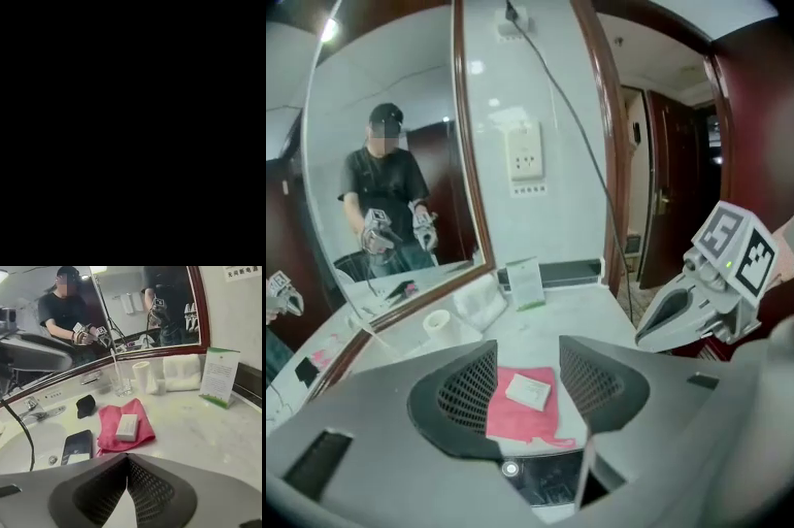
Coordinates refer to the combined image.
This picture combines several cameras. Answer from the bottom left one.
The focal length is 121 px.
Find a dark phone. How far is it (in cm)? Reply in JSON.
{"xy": [77, 446], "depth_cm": 28.2}
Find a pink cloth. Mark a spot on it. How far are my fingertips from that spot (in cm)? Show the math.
Where the fingertips would meet: at (121, 449), depth ≈ 10.7 cm
Pink cloth: at (109, 417), depth ≈ 33.9 cm
Forward = object depth − fingertip depth = 33.9 − 10.7 = 23.2 cm
Right of the fingertips ≈ -5.0 cm
Down from the fingertips ≈ 2.1 cm
Straight-line distance = √(forward² + right² + down²) = √(23.2² + (-5.0)² + 2.1²) = 23.8 cm
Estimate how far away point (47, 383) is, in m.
0.533
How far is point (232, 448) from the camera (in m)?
0.181
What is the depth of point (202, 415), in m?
0.280
